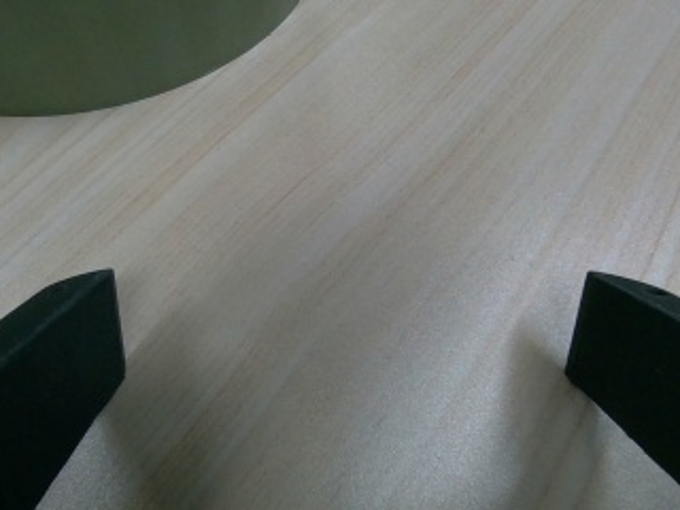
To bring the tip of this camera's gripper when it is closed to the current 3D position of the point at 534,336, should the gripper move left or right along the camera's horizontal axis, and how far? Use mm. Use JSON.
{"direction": "right", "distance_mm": 42}

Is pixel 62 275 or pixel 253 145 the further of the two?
pixel 253 145

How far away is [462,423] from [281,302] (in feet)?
0.149

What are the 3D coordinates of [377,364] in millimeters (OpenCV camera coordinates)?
(8, 23, 100)

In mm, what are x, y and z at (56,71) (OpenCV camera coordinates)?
(-71, -46, 110)

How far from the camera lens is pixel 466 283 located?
0.110 m

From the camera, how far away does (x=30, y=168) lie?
0.116 metres

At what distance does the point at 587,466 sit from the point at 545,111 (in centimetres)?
9.3

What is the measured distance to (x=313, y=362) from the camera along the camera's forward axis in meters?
0.099

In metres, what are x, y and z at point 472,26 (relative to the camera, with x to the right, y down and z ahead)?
(0.042, -0.073, 0.150)

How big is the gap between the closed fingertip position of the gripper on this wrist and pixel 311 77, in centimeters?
6.5

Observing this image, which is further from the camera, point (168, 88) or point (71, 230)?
point (168, 88)

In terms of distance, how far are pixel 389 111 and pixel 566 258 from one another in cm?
6.0

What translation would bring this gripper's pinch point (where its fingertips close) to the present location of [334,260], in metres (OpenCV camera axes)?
(-0.002, -0.006, -0.004)

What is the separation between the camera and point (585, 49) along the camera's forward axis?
0.148 metres

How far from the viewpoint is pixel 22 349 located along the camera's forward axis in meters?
0.056

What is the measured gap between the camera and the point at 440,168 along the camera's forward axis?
0.124 meters

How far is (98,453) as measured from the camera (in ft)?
0.287

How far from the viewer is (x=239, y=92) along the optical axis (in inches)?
5.19

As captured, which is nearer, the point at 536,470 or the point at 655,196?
the point at 536,470

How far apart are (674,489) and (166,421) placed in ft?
0.326

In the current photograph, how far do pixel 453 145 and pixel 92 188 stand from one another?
9.6cm

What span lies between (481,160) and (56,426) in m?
0.112

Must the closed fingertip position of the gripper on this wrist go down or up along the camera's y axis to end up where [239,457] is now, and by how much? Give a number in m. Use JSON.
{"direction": "down", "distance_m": 0.033}

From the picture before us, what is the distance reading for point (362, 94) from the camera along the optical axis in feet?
0.440
